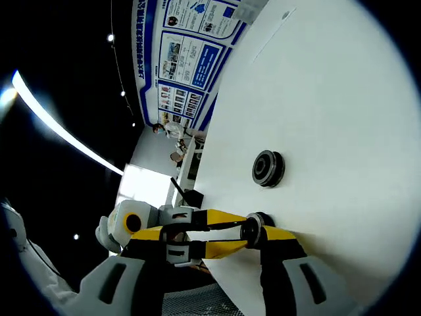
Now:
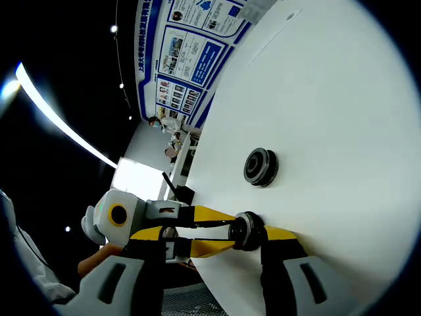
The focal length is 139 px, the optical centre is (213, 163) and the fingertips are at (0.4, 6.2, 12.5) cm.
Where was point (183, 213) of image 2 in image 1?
[195, 217]
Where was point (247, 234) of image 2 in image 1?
[259, 233]
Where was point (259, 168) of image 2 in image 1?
[267, 170]
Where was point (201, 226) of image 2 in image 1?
[214, 229]
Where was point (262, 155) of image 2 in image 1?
[269, 157]
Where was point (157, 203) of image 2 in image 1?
[169, 210]
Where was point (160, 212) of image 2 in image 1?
[173, 218]
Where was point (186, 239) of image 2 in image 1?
[200, 241]
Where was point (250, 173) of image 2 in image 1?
[259, 175]
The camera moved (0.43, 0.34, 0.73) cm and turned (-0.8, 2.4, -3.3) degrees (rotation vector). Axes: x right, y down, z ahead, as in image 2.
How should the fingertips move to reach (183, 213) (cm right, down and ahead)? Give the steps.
In image 1: (195, 217)
Lens distortion: small
Without the rotation = (195, 217) rotated by (0.8, -2.4, 3.3) degrees = (186, 214)
Shift in x = 186 - 183 = 3 px, too small to triangulate
Depth by eye ≈ 15.7 cm
Right of the camera ≈ -3.6 cm
Down from the camera ≈ 6.0 cm
From the fingertips = (right, down, depth) - fingertips = (-3.6, 6.0, 15.7) - (0.4, 6.2, 12.5) = (-4.0, -0.2, 3.2) cm
Between the fingers? no
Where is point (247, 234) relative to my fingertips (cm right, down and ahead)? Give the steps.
In image 1: (259, 233)
Lens distortion: too large to triangulate
Depth by eye ≈ 11.6 cm
Right of the camera ≈ 3.2 cm
Down from the camera ≈ 6.7 cm
From the fingertips = (right, down, depth) - fingertips = (3.2, 6.7, 11.6) - (0.4, 6.2, 12.5) = (2.8, 0.5, -0.9) cm
Between the fingers? maybe
